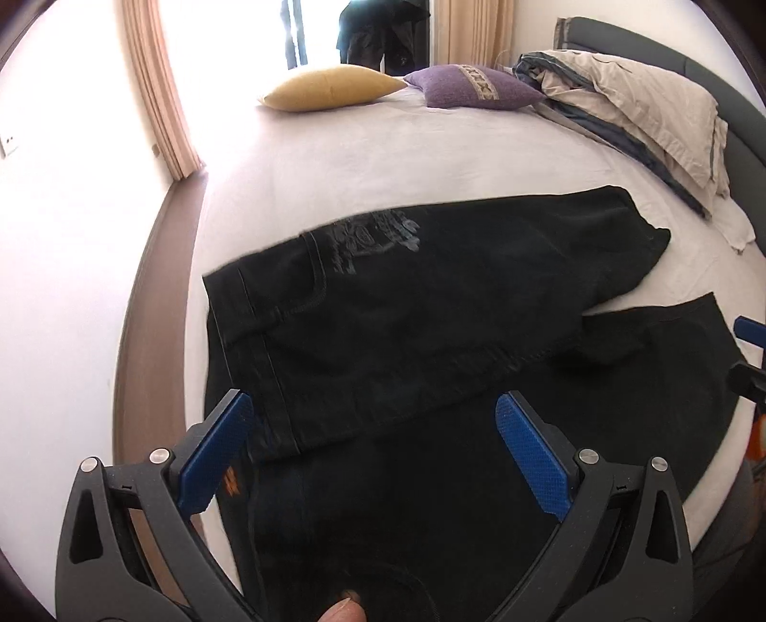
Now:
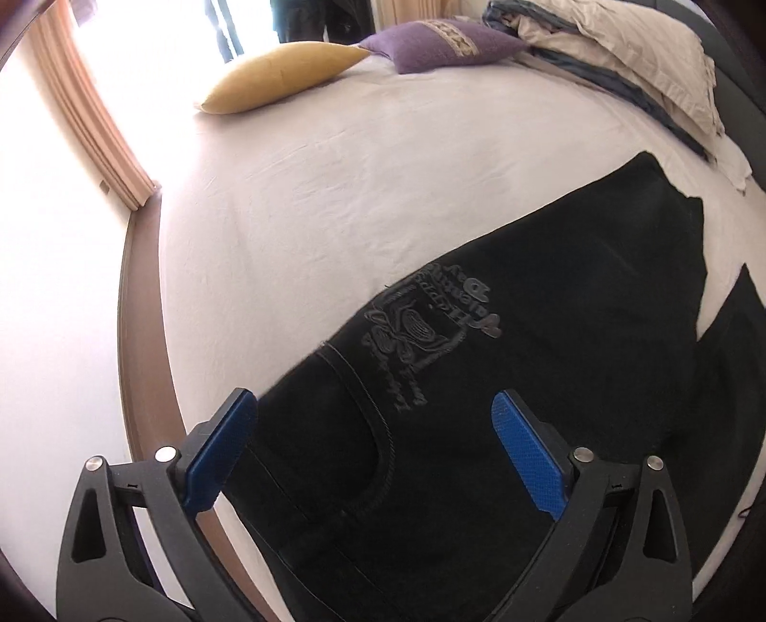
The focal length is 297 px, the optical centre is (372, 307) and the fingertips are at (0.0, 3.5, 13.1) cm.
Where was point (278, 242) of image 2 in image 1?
[296, 190]
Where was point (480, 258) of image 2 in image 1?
[422, 213]
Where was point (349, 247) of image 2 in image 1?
[340, 199]
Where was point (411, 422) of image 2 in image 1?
[341, 280]
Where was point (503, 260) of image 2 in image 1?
[440, 218]
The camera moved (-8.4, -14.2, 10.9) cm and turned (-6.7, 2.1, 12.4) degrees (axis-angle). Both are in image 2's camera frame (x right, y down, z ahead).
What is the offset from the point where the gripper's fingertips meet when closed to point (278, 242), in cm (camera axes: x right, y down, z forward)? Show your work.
In image 1: (296, 190)
Lens distortion: too large to triangulate
Estimated depth ≈ 33.6 cm
Right of the camera ≈ -11.2 cm
Down from the camera ≈ -7.8 cm
Offset = (right, down, depth) - fingertips = (-11.2, -7.8, 33.6) - (0.0, 3.5, 13.1) = (-11.2, -11.3, 20.5) cm
Between the fingers? no
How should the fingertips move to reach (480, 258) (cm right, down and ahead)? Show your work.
In image 1: (422, 213)
Lens distortion: small
Corrected for the turn = (422, 213) rotated by (6.7, -2.1, -12.4) degrees = (387, 166)
Shift in x = 387 - 480 = -93 px
Pixels from centre = 387 - 372 = 15 px
Depth = (focal length · move right - pixels from centre · move ahead) / shift = (297 · (-8.4) - 15 · 10.9) / (-93) = (-2494.8 - 163.5) / (-93) = -2658.3 / (-93) = 28.6 cm
Right of the camera ≈ 11.0 cm
Down from the camera ≈ -5.0 cm
Offset = (right, down, depth) - fingertips = (11.0, -5.0, 28.6) - (0.0, 3.5, 13.1) = (11.0, -8.5, 15.5) cm
Between the fingers? no
